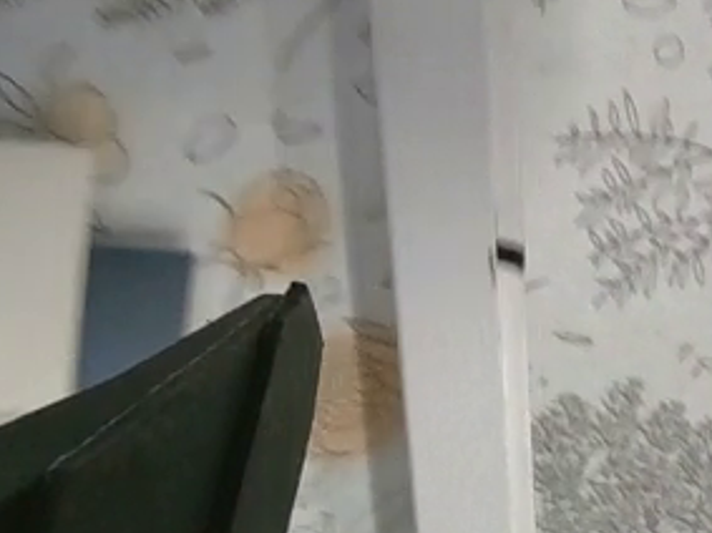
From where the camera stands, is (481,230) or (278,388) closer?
(278,388)

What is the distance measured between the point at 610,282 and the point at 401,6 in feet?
0.247

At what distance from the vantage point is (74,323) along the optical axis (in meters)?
0.204

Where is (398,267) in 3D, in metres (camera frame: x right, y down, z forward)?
(0.009, 0.000, 0.214)

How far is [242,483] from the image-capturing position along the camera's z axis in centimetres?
12.5

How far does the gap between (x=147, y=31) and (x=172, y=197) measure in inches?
1.16

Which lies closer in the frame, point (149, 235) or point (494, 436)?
point (149, 235)

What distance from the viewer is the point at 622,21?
0.204m

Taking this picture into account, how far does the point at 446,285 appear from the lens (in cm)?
21.6

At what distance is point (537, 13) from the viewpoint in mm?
201

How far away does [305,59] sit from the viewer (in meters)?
0.196

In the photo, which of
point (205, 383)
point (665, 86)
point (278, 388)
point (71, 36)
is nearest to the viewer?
point (205, 383)

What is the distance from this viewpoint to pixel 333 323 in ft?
0.710

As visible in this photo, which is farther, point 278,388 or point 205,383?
point 278,388

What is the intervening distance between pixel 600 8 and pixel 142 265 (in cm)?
9.6

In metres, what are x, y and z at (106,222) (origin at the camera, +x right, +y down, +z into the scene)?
(-0.041, -0.008, 0.200)

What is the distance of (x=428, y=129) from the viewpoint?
20.3 cm

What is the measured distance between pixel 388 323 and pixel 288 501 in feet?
0.263

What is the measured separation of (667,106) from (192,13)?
9.4cm

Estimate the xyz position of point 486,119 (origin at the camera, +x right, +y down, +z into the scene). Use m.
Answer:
(0.025, -0.028, 0.203)

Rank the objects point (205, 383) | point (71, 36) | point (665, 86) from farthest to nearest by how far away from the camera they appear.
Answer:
point (665, 86), point (71, 36), point (205, 383)

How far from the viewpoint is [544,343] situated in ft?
0.748

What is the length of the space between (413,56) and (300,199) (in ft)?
0.110
